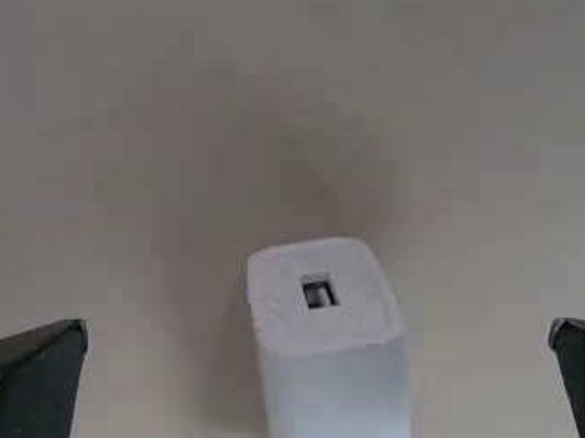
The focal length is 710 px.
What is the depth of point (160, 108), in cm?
11.7
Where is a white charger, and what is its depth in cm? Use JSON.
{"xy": [336, 431], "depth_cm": 10.9}
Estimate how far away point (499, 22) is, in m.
0.115
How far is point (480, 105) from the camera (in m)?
0.121
